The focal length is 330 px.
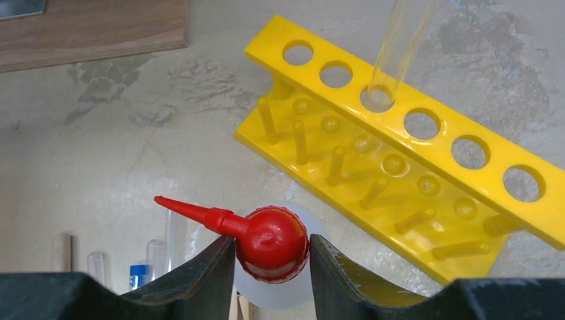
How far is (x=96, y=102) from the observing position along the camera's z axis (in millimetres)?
340

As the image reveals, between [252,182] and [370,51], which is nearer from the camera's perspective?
[252,182]

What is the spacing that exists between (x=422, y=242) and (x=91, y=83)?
36.0 centimetres

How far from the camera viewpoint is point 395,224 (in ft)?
0.854

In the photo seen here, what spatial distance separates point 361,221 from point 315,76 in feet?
0.397

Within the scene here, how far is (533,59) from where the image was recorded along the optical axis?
0.311 metres

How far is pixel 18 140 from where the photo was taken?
33.2 centimetres

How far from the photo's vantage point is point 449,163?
19.3 cm

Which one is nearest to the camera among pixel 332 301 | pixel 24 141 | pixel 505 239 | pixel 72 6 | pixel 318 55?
pixel 332 301

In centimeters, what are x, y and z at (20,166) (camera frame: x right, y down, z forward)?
(-26.3, 0.7, 32.1)

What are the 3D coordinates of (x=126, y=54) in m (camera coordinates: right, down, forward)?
(-0.170, -0.115, 0.354)

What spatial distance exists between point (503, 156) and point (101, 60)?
38.5 cm

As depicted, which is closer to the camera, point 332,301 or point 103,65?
point 332,301

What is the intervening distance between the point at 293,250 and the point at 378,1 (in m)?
0.317

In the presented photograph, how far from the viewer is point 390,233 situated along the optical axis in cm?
25.8

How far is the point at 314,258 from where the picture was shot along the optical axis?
0.124m

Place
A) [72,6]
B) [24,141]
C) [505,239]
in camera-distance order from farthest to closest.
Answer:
[72,6], [24,141], [505,239]

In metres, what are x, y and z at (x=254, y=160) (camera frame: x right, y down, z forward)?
(-0.026, 0.001, 0.302)

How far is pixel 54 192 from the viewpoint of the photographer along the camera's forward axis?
0.308 metres

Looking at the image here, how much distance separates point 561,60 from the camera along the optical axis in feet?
1.013

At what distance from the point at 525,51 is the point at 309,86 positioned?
0.791 ft

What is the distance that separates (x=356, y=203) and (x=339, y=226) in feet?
0.079

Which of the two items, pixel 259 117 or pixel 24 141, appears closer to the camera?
pixel 259 117
